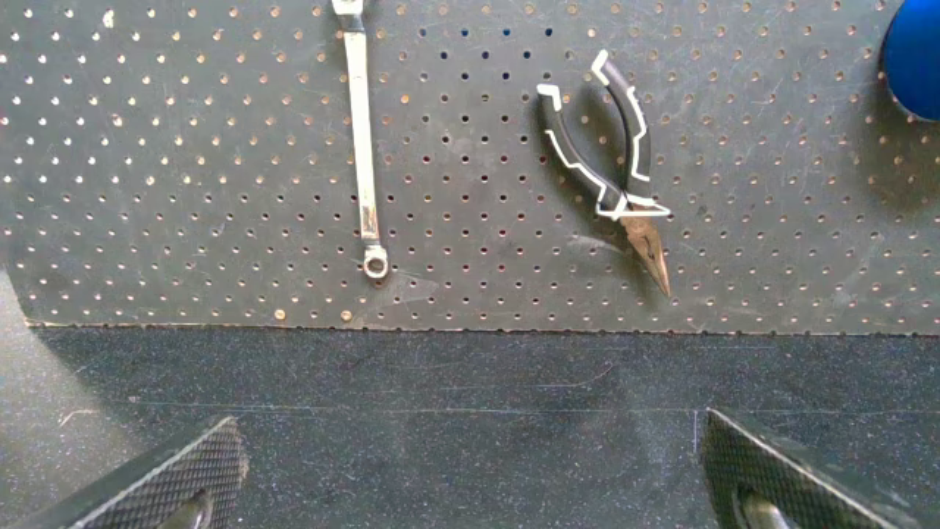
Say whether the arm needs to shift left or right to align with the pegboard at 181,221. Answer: left
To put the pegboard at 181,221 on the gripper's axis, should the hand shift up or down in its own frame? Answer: down
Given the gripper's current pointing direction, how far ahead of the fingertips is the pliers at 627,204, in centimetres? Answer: 22.7 centimetres
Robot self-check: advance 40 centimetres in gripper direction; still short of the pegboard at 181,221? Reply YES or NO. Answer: NO
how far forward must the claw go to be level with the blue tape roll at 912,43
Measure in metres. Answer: 0.249 metres
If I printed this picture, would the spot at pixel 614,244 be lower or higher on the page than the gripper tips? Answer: higher
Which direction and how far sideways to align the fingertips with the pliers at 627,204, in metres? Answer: 0.093 metres to the right
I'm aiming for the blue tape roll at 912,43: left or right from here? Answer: right
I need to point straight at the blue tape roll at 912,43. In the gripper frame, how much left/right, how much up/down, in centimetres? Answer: 24.6 centimetres to the right, 6.7 centimetres up
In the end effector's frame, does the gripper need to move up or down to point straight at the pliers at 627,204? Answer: down
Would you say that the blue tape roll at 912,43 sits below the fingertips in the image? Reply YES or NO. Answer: NO
